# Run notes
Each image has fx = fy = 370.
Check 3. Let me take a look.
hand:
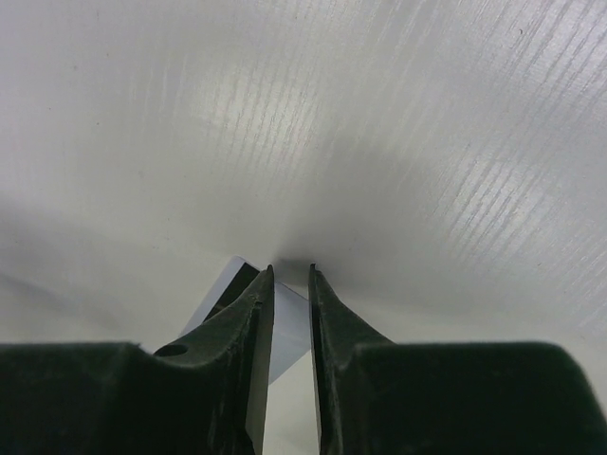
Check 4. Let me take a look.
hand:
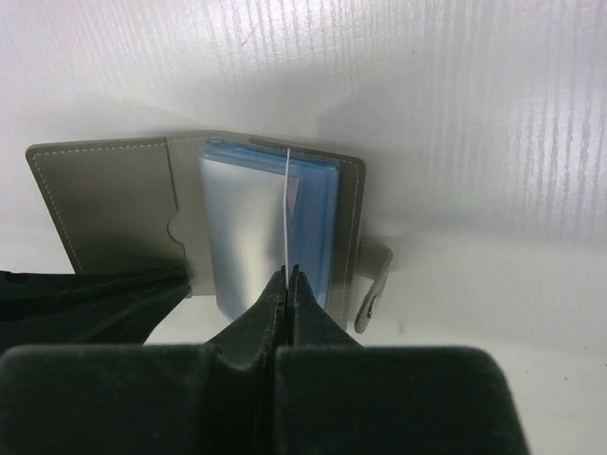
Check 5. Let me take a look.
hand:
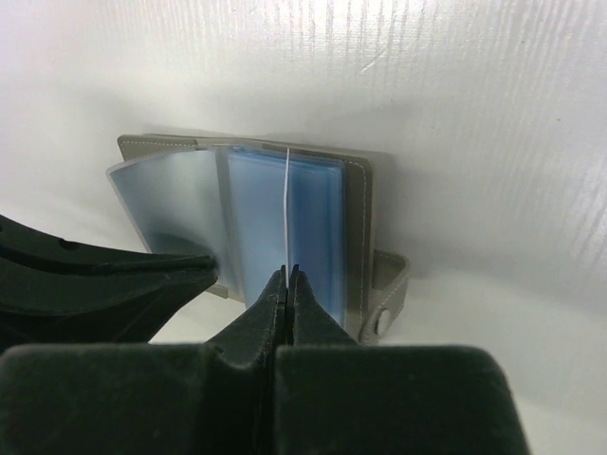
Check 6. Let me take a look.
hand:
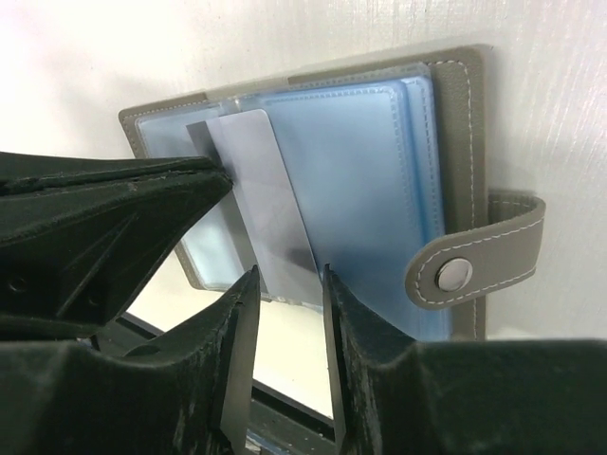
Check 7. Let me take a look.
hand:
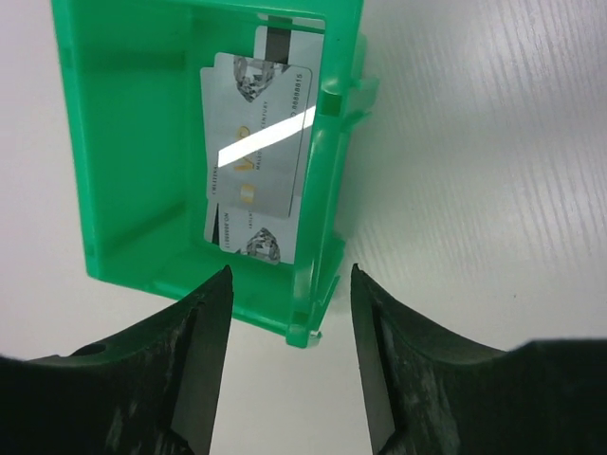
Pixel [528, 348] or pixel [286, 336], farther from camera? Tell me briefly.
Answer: Pixel [286, 336] lies farther out.
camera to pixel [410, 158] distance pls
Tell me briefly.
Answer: 19.8 cm, roughly.
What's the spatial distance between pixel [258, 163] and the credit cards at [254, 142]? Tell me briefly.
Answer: I'd say 1.2 cm.
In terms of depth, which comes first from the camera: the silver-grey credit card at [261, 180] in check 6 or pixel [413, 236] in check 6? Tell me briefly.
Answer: Pixel [413, 236] in check 6 is the nearer one.
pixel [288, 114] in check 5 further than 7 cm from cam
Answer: Yes.
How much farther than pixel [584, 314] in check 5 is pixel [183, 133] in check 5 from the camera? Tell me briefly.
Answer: About 6.6 cm further away.
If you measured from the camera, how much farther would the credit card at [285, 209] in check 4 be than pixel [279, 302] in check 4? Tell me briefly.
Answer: Approximately 5.5 cm.
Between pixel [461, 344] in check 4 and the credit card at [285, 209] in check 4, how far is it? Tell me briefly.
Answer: Just about 11.6 cm.
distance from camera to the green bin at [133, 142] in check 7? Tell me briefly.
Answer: I'd say 18.5 cm.
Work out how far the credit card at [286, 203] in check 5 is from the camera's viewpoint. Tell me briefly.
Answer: It's about 16.8 cm away.
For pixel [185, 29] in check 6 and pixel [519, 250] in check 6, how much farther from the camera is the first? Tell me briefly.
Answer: It's 3.8 cm deeper.
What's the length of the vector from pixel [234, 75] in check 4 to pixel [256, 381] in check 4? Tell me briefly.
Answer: My estimate is 14.9 cm.
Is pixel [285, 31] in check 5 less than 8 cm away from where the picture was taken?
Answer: No.
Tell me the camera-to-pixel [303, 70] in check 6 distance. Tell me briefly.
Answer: Around 12.1 cm.
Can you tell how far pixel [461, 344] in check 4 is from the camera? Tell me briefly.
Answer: Roughly 19.1 cm.
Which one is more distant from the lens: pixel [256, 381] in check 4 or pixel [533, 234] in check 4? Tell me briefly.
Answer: pixel [533, 234] in check 4
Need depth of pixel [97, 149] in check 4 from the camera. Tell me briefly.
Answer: Around 17.2 cm.
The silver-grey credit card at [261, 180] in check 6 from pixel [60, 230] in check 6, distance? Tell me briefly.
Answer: 7.0 cm or so.
